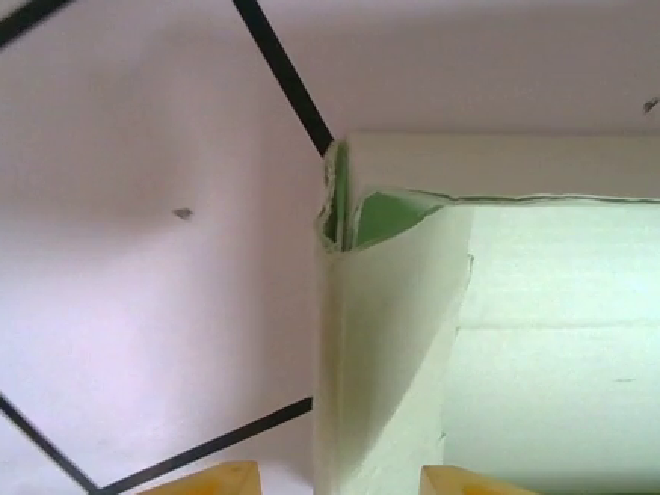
What's the z-distance of the surface at [471, 142] from the camera? [centimeters] Tell me briefly.
Roughly 11.2cm.
Check: the surface at [32, 237] nearer than 6.6cm to camera?
no
Tell me the distance from the camera to the surface at [117, 219]. [centimeters] Tell me briefly.
Depth: 12.3cm.
Estimate how far from the lens the surface at [142, 11] is. [centimeters] Tell me briefly.
Close to 10.6cm.
